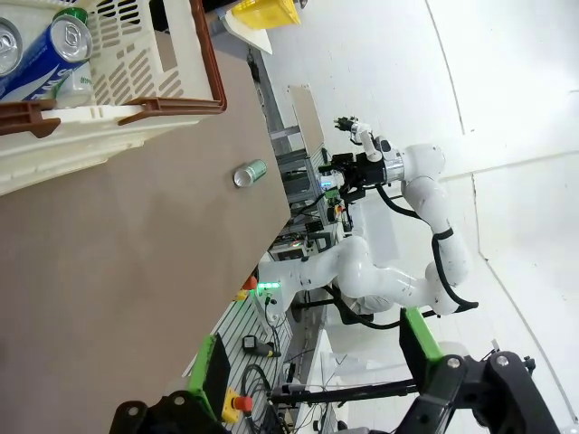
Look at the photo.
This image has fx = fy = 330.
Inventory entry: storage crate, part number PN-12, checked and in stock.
**depth from camera for the blue can near [41, 61]**
approximately 0.6 ft

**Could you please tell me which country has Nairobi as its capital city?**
Kenya

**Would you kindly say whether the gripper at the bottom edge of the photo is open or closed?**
It is open

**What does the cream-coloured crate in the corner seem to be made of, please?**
Plastic

**how far is it the blue can near [41, 61] to the point at [507, 132]**
approximately 15.9 ft

**Range to the point at [312, 70]?**
approximately 14.1 ft

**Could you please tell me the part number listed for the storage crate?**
The part number listed for the storage crate is PN-12.

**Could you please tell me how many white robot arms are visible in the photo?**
There is one white robot arm visible.

